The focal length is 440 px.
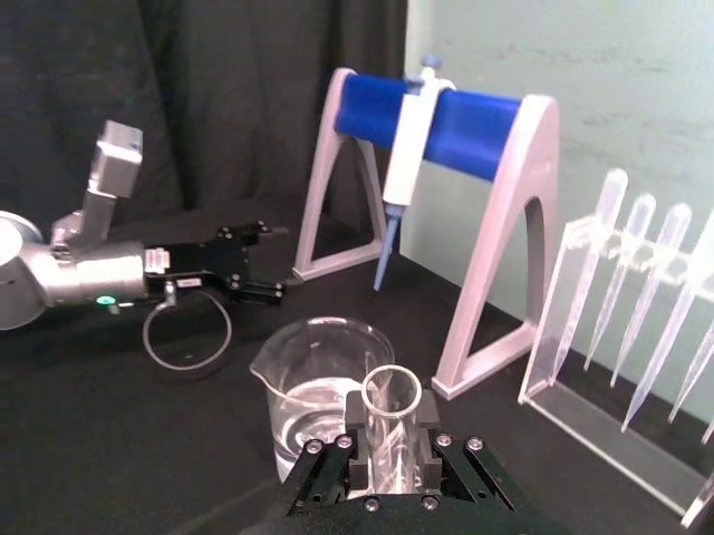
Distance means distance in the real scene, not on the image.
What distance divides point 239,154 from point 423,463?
818 millimetres

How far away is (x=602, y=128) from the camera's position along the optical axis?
2.208ft

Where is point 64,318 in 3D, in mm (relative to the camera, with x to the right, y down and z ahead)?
(-358, 61, 534)

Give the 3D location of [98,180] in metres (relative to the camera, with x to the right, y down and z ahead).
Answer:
(-0.189, -0.065, 0.321)

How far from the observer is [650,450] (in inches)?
14.93

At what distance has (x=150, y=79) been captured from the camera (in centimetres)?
70.6

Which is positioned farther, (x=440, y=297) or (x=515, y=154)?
(x=440, y=297)

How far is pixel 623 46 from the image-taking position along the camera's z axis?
0.622m

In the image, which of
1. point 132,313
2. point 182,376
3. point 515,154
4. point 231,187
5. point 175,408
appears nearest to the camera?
point 515,154

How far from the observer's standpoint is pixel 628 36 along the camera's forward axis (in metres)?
0.614

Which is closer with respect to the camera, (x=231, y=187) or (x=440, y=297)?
(x=440, y=297)

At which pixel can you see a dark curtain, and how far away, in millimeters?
(167, 99), 752 millimeters

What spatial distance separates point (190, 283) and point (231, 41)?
536mm

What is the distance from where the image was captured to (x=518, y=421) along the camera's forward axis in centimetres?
41.4

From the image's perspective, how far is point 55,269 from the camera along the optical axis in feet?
1.221

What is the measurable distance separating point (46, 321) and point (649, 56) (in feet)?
2.827

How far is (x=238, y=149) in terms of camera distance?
858 millimetres

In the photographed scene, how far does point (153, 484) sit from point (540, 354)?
34.9cm
